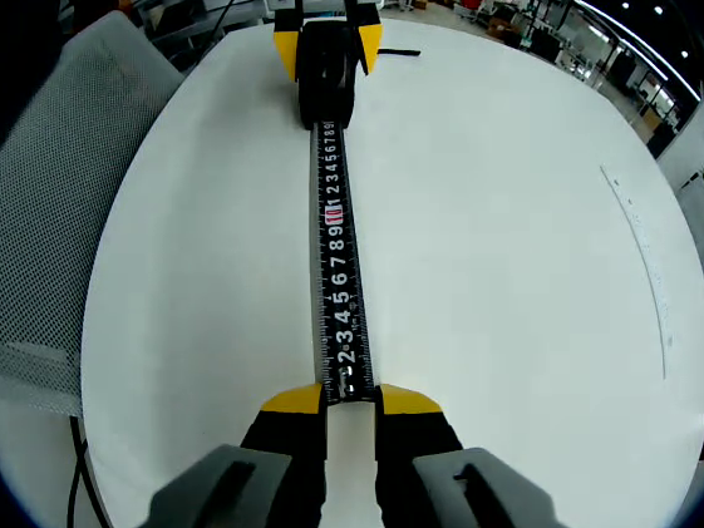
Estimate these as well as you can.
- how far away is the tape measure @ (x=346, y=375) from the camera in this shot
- roughly 4.6 inches
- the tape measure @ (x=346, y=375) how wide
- roughly 0.9 inches
